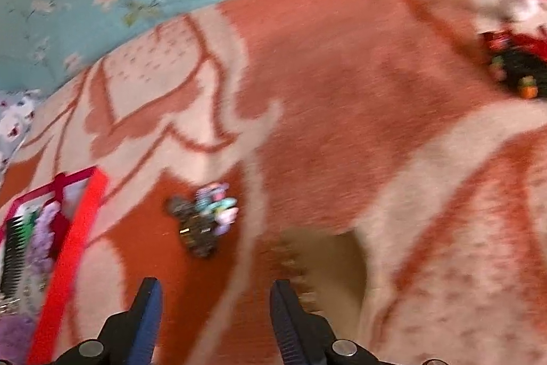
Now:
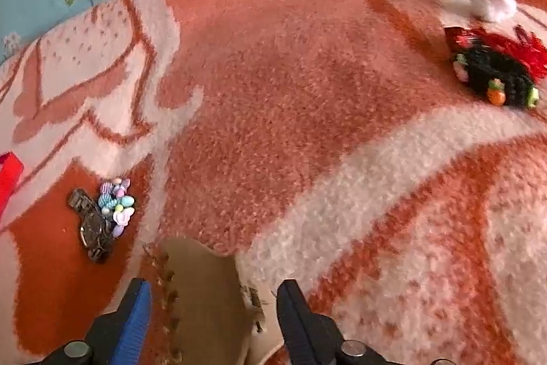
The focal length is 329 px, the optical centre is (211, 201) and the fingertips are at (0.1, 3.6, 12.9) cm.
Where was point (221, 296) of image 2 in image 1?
[348, 265]
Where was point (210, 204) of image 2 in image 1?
[309, 199]
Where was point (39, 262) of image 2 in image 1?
[143, 264]
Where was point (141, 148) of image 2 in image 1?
[230, 156]
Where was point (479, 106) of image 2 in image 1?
[515, 101]
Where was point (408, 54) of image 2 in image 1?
[452, 60]
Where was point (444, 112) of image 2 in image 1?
[488, 109]
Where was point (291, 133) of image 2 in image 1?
[368, 135]
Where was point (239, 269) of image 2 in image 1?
[357, 243]
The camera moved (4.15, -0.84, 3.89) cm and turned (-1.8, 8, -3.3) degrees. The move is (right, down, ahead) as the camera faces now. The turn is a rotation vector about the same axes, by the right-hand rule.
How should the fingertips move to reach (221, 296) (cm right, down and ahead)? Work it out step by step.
Match in image 1: (348, 265)
Lens distortion: too large to triangulate
Depth ≈ 12.8 cm
Right of the camera = (x − centre x) × depth ÷ focal length = (221 − 211) × 12.8 ÷ 329 = 0.4 cm
Down from the camera = (y − centre y) × depth ÷ focal length = (296 − 201) × 12.8 ÷ 329 = 3.7 cm
From the fingertips = (right, down, depth) − fingertips = (0.4, 3.7, 12.8) − (0.1, 3.6, 12.9) = (0.3, 0.1, -0.1) cm
Between the fingers? yes
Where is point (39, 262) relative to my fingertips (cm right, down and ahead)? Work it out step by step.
Match in image 1: (143, 264)
Lens distortion: too large to triangulate
Depth ≈ 25.8 cm
Right of the camera ≈ -15.2 cm
Down from the camera ≈ 5.4 cm
From the fingertips = (right, down, depth) − fingertips = (-15.2, 5.4, 25.8) − (0.1, 3.6, 12.9) = (-15.3, 1.8, 12.9) cm
Between the fingers? no
